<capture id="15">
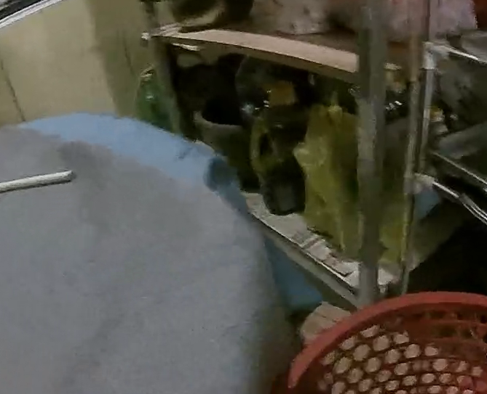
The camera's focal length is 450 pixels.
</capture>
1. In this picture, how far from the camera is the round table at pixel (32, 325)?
0.253m
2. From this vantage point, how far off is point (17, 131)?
0.567m
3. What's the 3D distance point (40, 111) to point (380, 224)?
1.285m
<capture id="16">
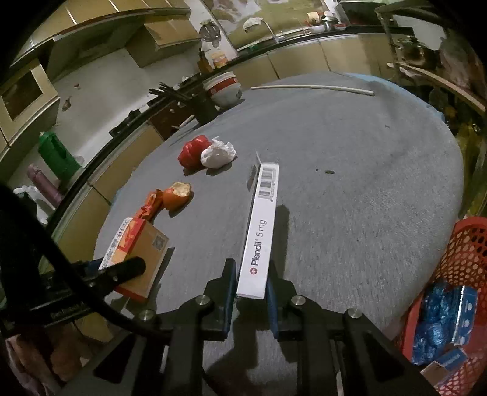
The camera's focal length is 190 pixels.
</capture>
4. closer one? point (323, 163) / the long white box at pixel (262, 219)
the long white box at pixel (262, 219)
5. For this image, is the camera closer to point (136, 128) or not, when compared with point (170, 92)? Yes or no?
no
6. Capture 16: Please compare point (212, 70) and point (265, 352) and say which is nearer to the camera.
point (265, 352)
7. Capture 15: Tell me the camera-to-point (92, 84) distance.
1.535m
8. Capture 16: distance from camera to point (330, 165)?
0.179m
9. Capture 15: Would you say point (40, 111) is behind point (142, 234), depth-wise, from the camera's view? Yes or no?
yes
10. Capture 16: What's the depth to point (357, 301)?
0.093m
